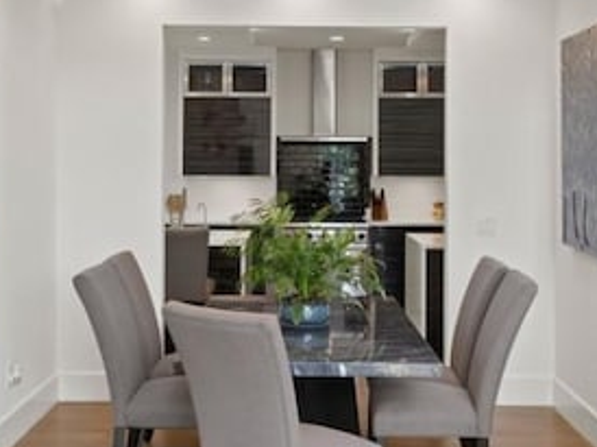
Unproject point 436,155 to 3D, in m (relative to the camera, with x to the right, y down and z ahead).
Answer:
(1.30, -0.64, 8.05)

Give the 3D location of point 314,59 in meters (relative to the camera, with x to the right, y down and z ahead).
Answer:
(0.16, -1.56, 8.14)

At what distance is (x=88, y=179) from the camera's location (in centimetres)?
536

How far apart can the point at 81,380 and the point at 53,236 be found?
0.92 meters

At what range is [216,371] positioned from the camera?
2.88m

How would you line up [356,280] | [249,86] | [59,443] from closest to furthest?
1. [356,280]
2. [59,443]
3. [249,86]

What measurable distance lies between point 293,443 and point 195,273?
3.36 metres

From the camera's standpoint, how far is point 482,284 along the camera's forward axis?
4.11m

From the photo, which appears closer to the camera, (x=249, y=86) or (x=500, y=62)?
(x=500, y=62)

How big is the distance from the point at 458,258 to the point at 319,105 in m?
3.12

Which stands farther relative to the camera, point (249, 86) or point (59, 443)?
point (249, 86)

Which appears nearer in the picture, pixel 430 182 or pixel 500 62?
pixel 500 62

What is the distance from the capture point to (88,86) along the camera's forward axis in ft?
17.5

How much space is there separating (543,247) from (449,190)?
68cm

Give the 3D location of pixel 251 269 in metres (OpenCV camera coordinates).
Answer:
(-0.21, 0.20, 3.92)

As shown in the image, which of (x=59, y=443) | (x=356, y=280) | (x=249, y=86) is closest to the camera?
(x=356, y=280)

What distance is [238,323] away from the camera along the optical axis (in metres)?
2.73

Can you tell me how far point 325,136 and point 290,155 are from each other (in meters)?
0.38

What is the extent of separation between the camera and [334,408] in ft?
12.0

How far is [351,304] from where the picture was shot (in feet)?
14.7

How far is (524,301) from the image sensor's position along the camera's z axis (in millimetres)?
3472

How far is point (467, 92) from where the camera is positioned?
17.6 ft

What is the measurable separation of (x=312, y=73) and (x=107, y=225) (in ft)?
11.2
